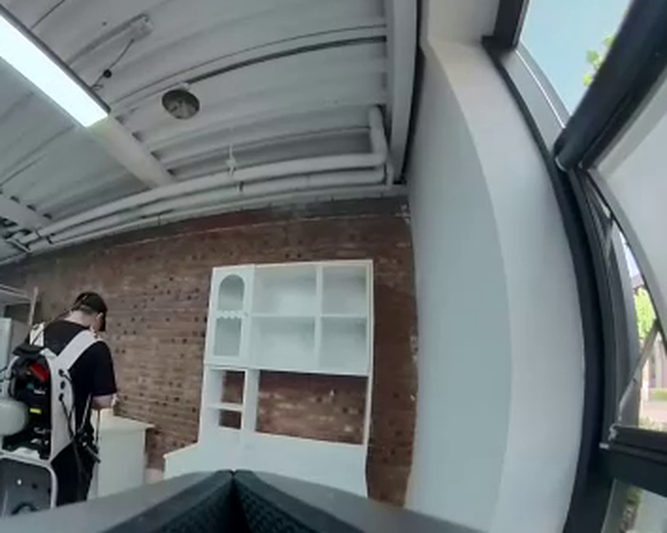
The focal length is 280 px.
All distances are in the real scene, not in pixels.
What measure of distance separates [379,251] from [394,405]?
104.2cm

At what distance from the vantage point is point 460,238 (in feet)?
3.85

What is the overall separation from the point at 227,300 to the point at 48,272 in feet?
8.82

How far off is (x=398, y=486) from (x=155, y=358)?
2.03 m

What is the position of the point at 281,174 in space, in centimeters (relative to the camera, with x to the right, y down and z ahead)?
(-32.0, -62.0, 188.7)

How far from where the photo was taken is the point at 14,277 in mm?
2297

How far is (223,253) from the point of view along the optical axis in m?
2.17

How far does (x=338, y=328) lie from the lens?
1.81m

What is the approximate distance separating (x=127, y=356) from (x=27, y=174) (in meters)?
2.09

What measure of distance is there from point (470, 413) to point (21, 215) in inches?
166.14

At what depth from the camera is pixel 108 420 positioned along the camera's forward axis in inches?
56.53

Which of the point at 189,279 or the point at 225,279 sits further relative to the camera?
the point at 189,279

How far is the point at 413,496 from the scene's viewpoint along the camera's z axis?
4.426 feet

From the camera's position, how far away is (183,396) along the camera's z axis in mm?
1739

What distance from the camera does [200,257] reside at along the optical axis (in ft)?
7.11

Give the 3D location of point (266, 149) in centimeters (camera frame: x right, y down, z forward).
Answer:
(-48.3, -93.8, 220.5)

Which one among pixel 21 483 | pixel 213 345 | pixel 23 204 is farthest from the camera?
pixel 23 204

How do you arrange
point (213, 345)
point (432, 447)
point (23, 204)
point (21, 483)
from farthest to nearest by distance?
point (23, 204) → point (213, 345) → point (432, 447) → point (21, 483)

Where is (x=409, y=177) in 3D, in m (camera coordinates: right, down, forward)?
(0.558, -0.636, 2.148)

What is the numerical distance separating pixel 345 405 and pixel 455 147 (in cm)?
150.6

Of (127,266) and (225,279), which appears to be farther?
(127,266)

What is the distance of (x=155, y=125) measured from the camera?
176.2cm

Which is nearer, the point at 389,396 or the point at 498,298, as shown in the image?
the point at 498,298
